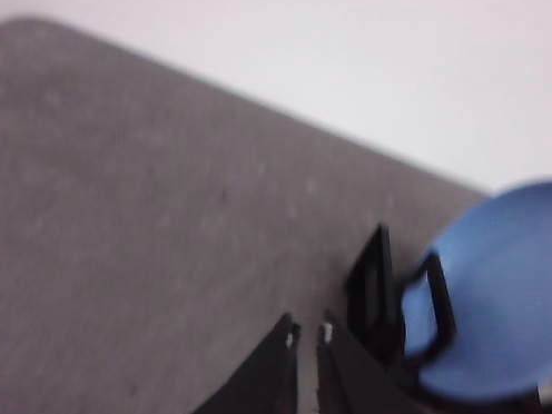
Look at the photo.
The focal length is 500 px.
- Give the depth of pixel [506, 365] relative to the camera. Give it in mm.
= 353
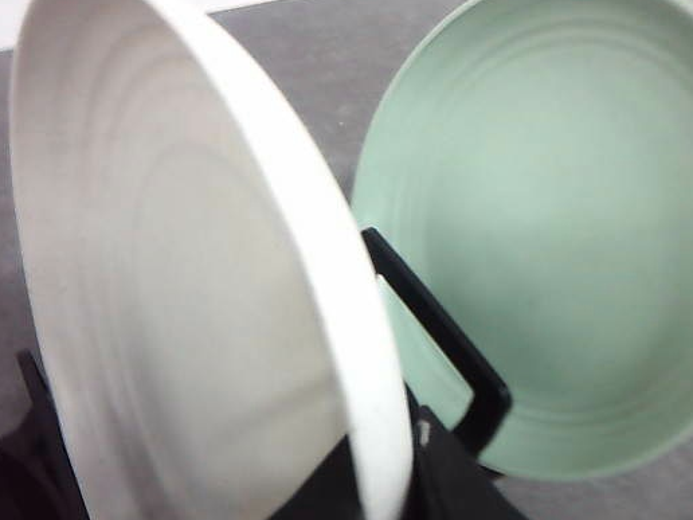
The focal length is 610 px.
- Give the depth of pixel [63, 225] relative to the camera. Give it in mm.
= 227
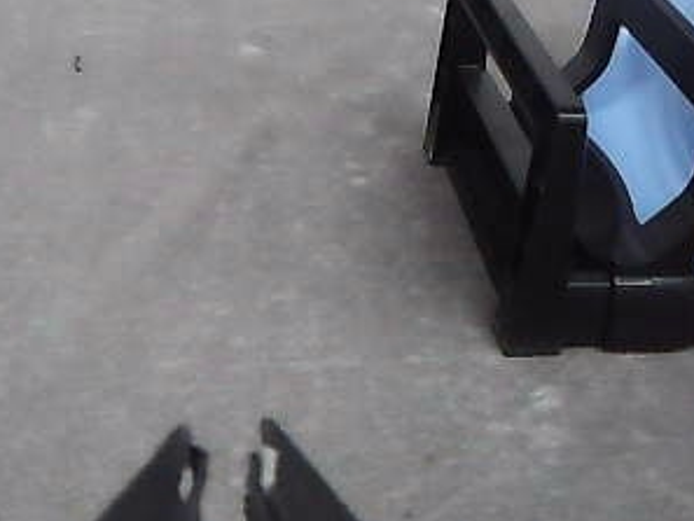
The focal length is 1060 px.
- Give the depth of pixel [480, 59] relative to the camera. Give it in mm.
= 378
